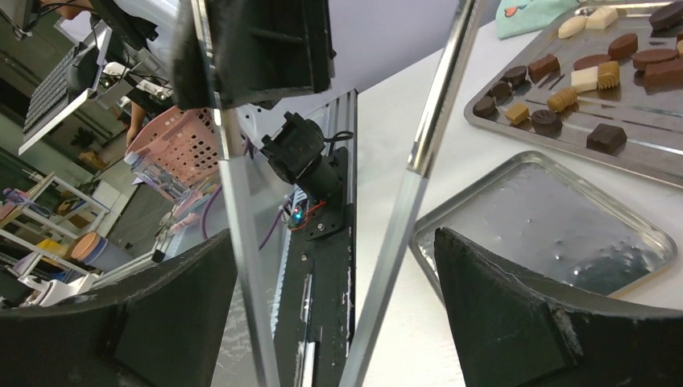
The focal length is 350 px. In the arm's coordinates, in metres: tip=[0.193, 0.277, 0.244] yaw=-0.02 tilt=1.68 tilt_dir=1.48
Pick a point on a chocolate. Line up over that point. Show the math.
Chocolate: at (606, 140)
Going straight down, the gripper lands at: (336, 233)
Error right in the image ≈ 0.188 m
Error up in the image ≈ 0.200 m
Image right, in the arm's axes = (cos(yaw), sin(yaw)) = (cos(-0.02), sin(-0.02)) = (1.000, -0.020)
Image up, in the arm's axes = (-sin(yaw), cos(yaw)) = (0.020, 1.000)
Move = error right × image right + error up × image up = 0.188 × (1.000, -0.020) + 0.200 × (0.020, 1.000) = (0.192, 0.196) m
Goal = tip + move = (0.193, 0.277) + (0.192, 0.196) = (0.385, 0.473) m
Distance to move = √(0.192² + 0.196²) = 0.274 m
Already lined up (within 0.02 m)? 0.274 ≥ 0.02, so no
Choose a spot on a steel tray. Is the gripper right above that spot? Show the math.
Steel tray: at (532, 211)
Going straight down, the gripper lands at: (336, 233)
Error right in the image ≈ 0.096 m
Error up in the image ≈ 0.157 m
Image right, in the arm's axes = (cos(yaw), sin(yaw)) = (cos(-0.02), sin(-0.02)) = (1.000, -0.020)
Image up, in the arm's axes = (-sin(yaw), cos(yaw)) = (0.020, 1.000)
Move = error right × image right + error up × image up = 0.096 × (1.000, -0.020) + 0.157 × (0.020, 1.000) = (0.099, 0.155) m
Goal = tip + move = (0.193, 0.277) + (0.099, 0.155) = (0.292, 0.432) m
Distance to move = √(0.099² + 0.155²) = 0.184 m
Lined up (within 0.02 m)? 0.184 ≥ 0.02, so no
